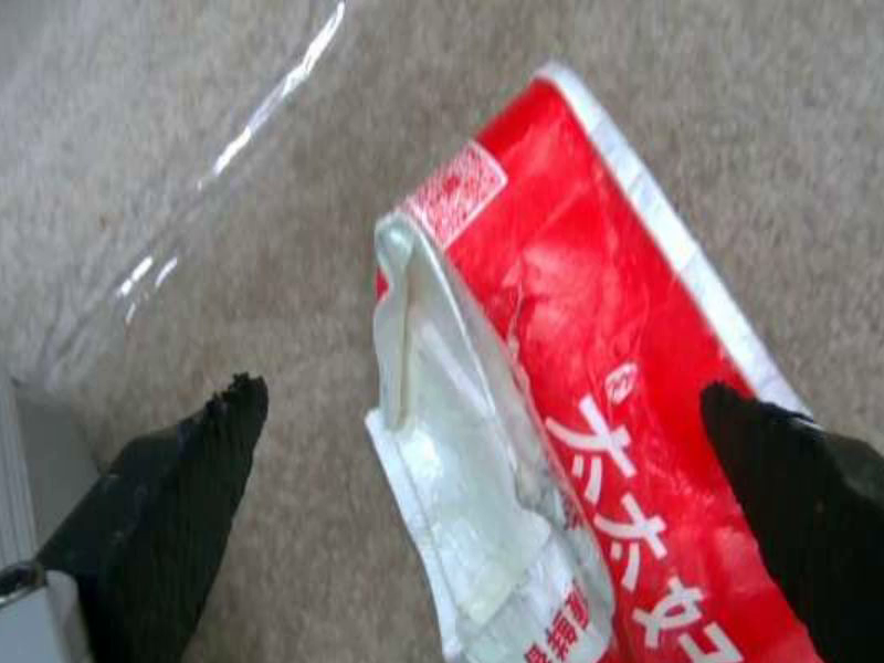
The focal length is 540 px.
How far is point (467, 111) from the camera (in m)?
0.19
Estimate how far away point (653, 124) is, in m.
0.16
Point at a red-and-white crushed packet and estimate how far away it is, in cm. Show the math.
Pixel: (554, 322)
Edges: (392, 486), (770, 360)
Apparent span = √((770 − 392)² + (486 − 360)²) = 398 px
True span ≈ 9.9 cm
Depth = focal length × true span / apparent span = 540 × 9.9 / 398 = 13.4 cm
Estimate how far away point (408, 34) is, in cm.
20.4
